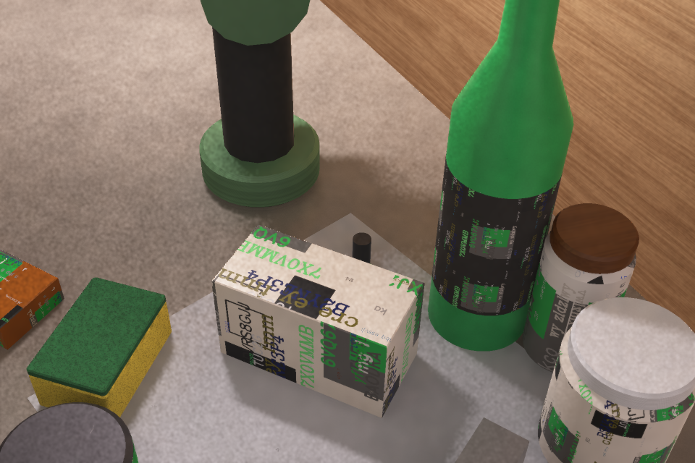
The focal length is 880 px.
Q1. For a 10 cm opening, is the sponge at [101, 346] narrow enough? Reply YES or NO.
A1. YES

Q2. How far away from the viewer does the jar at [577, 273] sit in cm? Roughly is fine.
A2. about 56 cm

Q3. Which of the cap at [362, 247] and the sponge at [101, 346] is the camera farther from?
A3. the cap

